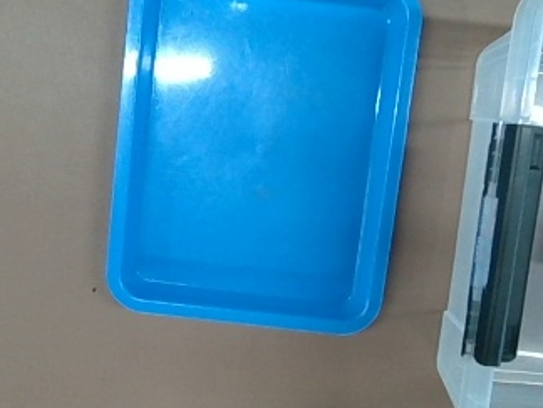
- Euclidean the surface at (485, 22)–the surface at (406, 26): 84 mm
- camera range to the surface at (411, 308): 651 mm
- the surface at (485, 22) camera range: 619 mm
